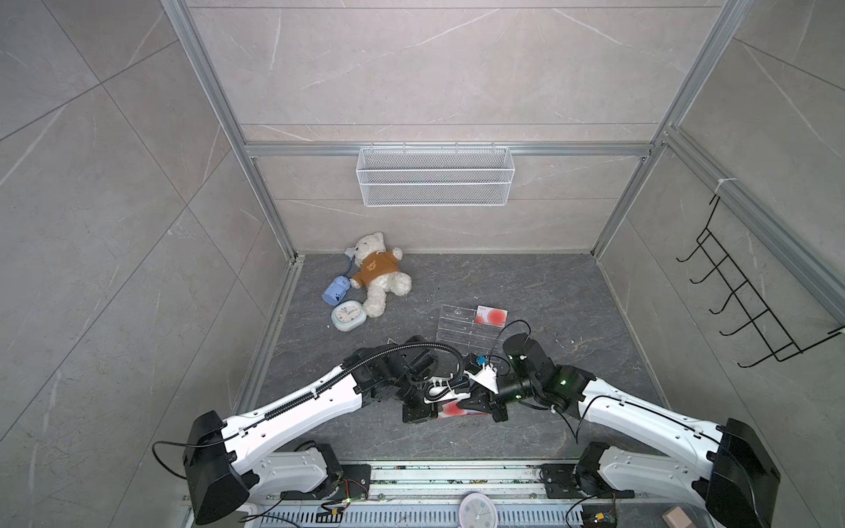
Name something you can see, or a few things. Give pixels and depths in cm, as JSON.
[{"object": "clear acrylic card stand", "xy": [457, 323], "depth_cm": 96.9}, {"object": "pink white credit card", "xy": [484, 315], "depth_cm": 94.4}, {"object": "aluminium base rail", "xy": [394, 495], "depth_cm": 74.3}, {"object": "blue small bottle", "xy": [334, 294], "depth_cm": 104.6}, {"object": "white teddy bear orange shirt", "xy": [377, 273], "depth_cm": 106.7}, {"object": "black wire hook rack", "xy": [723, 262], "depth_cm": 73.9}]
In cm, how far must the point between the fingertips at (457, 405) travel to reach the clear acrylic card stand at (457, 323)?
29.8
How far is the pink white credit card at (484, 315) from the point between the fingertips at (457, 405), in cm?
30.7
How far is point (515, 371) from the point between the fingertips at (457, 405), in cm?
16.3
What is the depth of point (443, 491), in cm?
74.3
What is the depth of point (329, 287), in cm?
106.5
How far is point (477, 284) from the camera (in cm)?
114.0
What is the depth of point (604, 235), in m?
1.199
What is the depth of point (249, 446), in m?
0.408
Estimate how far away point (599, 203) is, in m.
1.105
